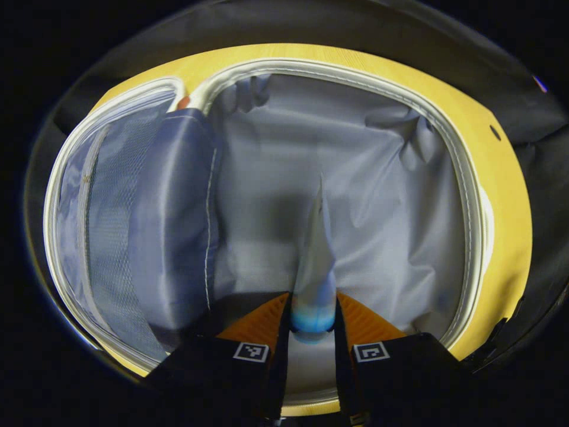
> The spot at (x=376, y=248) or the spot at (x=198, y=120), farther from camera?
the spot at (x=376, y=248)
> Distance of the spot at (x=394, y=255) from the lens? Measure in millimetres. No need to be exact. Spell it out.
one hundred thirty-nine millimetres
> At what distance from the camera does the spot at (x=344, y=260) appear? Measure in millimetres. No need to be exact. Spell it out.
one hundred thirty-eight millimetres
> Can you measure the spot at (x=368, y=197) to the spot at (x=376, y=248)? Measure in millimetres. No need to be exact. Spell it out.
forty-nine millimetres
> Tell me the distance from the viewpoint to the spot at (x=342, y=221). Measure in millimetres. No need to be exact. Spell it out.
one hundred forty-two millimetres
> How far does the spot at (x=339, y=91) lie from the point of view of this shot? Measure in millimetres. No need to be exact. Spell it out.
one hundred sixteen millimetres
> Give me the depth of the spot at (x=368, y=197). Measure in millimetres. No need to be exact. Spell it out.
one hundred forty-three millimetres
